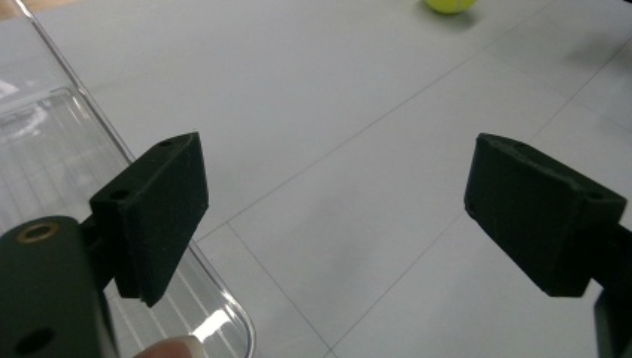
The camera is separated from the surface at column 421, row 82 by 28.8 centimeters.
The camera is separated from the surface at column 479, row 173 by 9.4 centimeters.
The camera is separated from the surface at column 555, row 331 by 17.4 centimeters.
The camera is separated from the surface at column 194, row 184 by 9.4 centimeters.
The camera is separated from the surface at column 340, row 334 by 16.4 centimeters.
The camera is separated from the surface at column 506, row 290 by 18.5 centimeters.
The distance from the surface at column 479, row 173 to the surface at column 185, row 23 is 31.7 centimeters.
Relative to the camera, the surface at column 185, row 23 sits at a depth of 31.2 centimeters.
